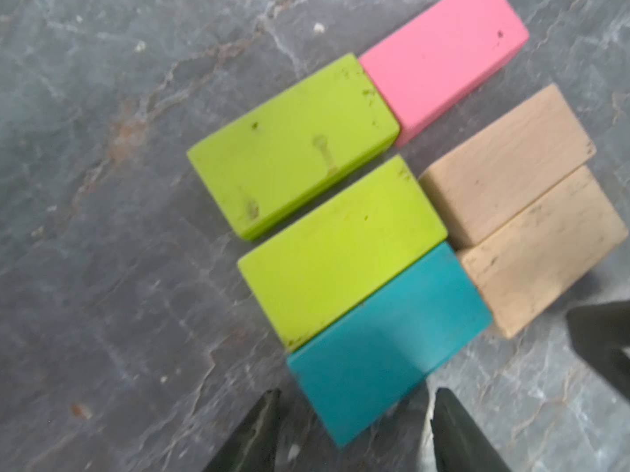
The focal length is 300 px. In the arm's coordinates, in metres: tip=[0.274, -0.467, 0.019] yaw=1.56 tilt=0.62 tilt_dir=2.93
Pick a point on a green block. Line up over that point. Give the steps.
Green block: at (301, 141)
Going straight down, the gripper lands at: (354, 412)
Offset right in the image ≈ -0.018 m
Offset up in the image ≈ 0.080 m
Image right, in the arm's axes = (cos(yaw), sin(yaw)) = (cos(1.56), sin(1.56)) = (0.011, 1.000)
Image up, in the arm's axes = (-sin(yaw), cos(yaw)) = (-1.000, 0.011)
Move = offset right × image right + offset up × image up = -0.018 × (0.011, 1.000) + 0.080 × (-1.000, 0.011) = (-0.080, -0.017) m
Goal = tip + move = (0.274, -0.467) + (-0.080, -0.017) = (0.194, -0.484) m
Distance to move = √((-0.080)² + (-0.017)²) = 0.082 m
Lined up already (within 0.02 m)? 0.082 ≥ 0.02, so no
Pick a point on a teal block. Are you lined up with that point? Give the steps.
Teal block: at (375, 353)
Going straight down, the gripper lands at: (354, 412)
Offset right in the image ≈ 0.005 m
Offset up in the image ≈ 0.019 m
Image right, in the arm's axes = (cos(yaw), sin(yaw)) = (cos(1.56), sin(1.56)) = (0.011, 1.000)
Image up, in the arm's axes = (-sin(yaw), cos(yaw)) = (-1.000, 0.011)
Move = offset right × image right + offset up × image up = 0.005 × (0.011, 1.000) + 0.019 × (-1.000, 0.011) = (-0.019, 0.005) m
Goal = tip + move = (0.274, -0.467) + (-0.019, 0.005) = (0.255, -0.462) m
Distance to move = √((-0.019)² + 0.005²) = 0.01965 m
Lined up (within 0.02 m)? 0.01965 < 0.02, so yes
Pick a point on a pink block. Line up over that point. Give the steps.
Pink block: at (445, 51)
Going straight down, the gripper lands at: (354, 412)
Offset right in the image ≈ 0.031 m
Offset up in the image ≈ 0.113 m
Image right, in the arm's axes = (cos(yaw), sin(yaw)) = (cos(1.56), sin(1.56)) = (0.011, 1.000)
Image up, in the arm's axes = (-sin(yaw), cos(yaw)) = (-1.000, 0.011)
Move = offset right × image right + offset up × image up = 0.031 × (0.011, 1.000) + 0.113 × (-1.000, 0.011) = (-0.113, 0.032) m
Goal = tip + move = (0.274, -0.467) + (-0.113, 0.032) = (0.161, -0.435) m
Distance to move = √((-0.113)² + 0.032²) = 0.117 m
Lined up already (within 0.02 m)? 0.117 ≥ 0.02, so no
